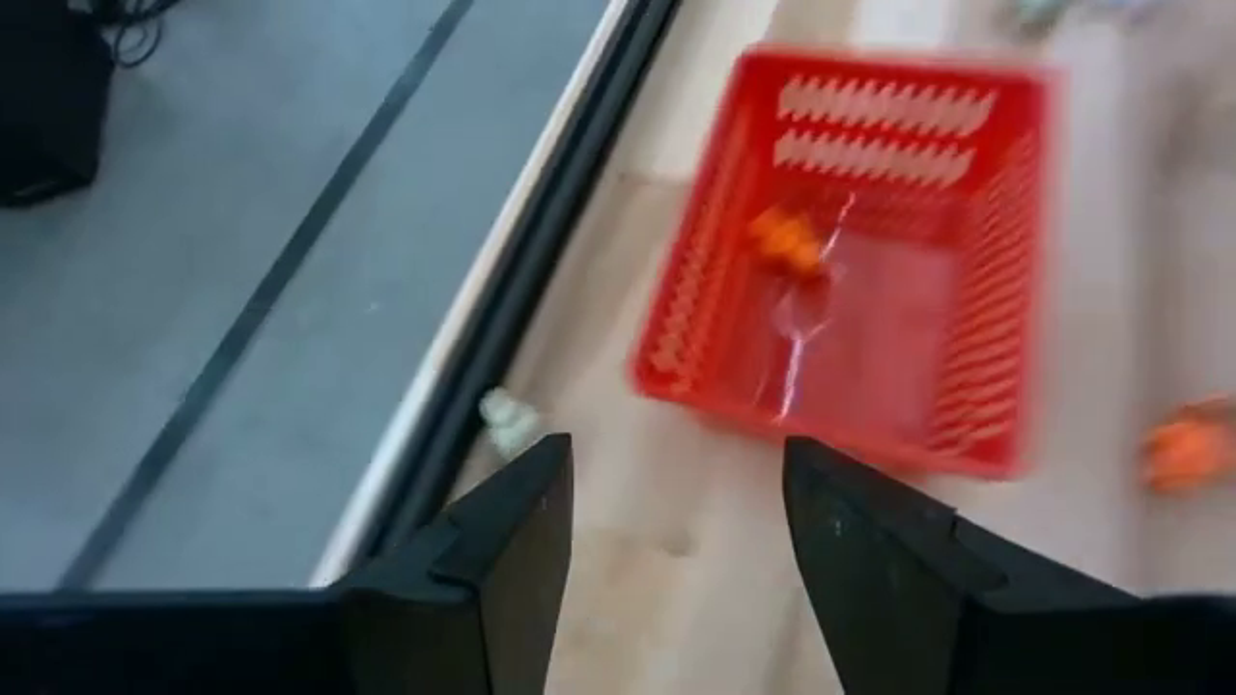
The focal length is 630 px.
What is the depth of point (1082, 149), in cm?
26.1
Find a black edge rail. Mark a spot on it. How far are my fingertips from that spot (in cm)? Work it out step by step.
Where the fingertips would meet: at (681, 462), depth ~ 11.0 cm
Black edge rail: at (449, 427), depth ~ 24.6 cm
Forward = object depth - fingertip depth = 24.6 - 11.0 = 13.6 cm
Right of the fingertips ~ -7.9 cm
Down from the fingertips ~ 1.0 cm
Straight-line distance = sqrt(forward**2 + right**2 + down**2) = sqrt(13.6**2 + (-7.9)**2 + 1.0**2) = 15.8 cm
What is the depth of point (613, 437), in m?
0.248
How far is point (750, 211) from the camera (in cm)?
26.9
